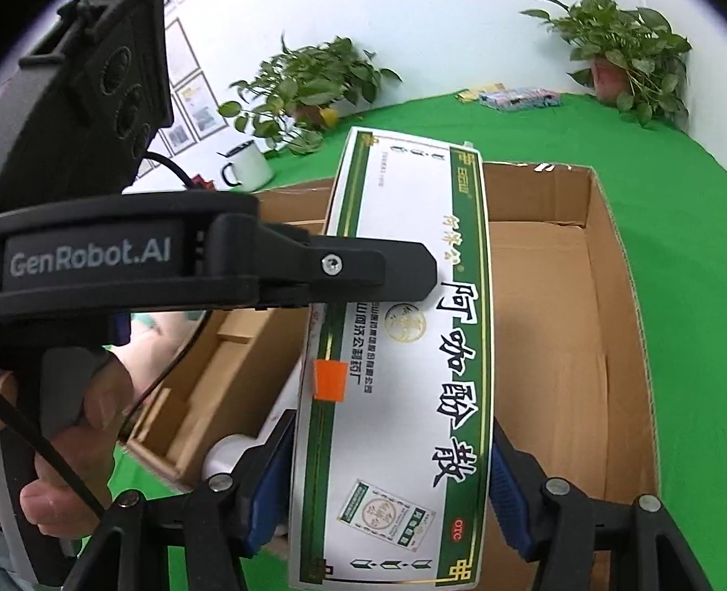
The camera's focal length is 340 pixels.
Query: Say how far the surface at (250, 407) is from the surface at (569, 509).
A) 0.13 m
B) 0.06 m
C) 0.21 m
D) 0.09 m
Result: C
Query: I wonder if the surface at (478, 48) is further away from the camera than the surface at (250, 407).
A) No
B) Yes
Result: B
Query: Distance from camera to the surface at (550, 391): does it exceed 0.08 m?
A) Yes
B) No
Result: A
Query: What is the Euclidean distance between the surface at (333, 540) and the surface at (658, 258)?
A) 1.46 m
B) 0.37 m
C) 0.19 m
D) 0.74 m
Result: B
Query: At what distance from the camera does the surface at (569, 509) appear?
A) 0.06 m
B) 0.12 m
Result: A
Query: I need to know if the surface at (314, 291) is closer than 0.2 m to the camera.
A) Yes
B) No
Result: A
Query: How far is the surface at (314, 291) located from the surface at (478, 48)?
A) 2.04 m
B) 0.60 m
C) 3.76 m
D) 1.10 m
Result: D
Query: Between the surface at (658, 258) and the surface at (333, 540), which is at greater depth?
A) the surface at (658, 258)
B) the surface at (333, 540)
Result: A
